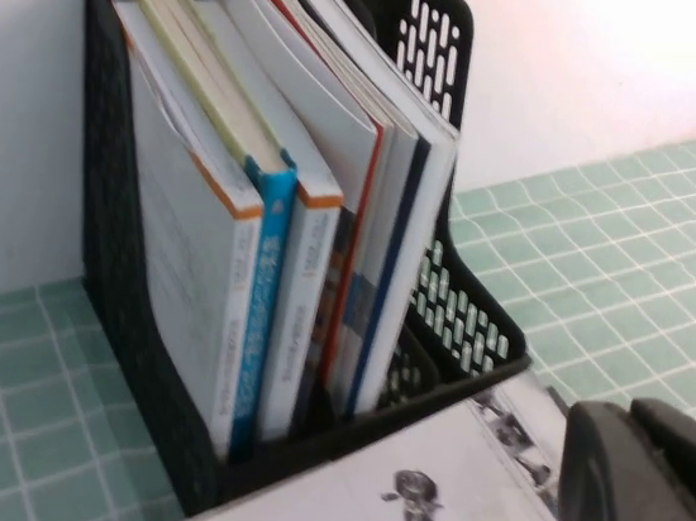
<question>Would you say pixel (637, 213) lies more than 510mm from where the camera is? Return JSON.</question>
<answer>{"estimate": true}</answer>
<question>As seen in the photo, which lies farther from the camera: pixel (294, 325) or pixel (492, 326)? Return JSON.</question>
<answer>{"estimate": "pixel (492, 326)"}</answer>
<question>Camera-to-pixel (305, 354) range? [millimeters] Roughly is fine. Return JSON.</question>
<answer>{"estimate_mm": 431}</answer>
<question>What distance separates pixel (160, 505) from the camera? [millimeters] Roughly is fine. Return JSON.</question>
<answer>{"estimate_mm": 529}</answer>
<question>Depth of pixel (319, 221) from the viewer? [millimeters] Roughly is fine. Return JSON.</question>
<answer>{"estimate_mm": 360}</answer>
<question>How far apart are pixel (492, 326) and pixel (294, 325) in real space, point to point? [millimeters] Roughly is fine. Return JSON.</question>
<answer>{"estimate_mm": 242}</answer>
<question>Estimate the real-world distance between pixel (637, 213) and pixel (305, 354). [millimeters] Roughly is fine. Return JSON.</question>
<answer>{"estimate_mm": 638}</answer>
